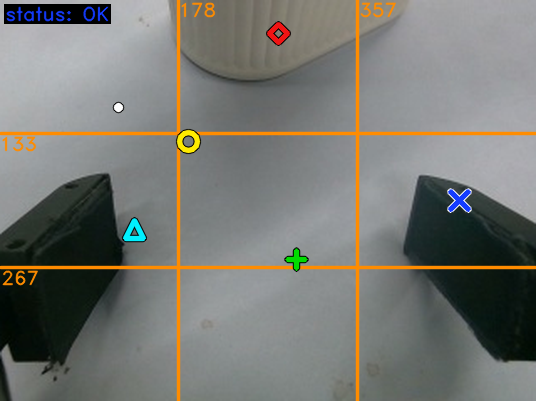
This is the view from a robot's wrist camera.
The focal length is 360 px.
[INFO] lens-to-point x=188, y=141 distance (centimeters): 11.6
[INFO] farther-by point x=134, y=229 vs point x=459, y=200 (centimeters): 2.6
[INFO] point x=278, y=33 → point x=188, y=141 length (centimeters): 4.4
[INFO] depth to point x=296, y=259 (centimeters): 10.4
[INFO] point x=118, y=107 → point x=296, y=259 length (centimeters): 7.7
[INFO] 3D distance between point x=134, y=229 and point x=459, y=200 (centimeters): 8.2
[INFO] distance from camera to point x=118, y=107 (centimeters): 11.9
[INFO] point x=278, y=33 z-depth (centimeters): 11.3
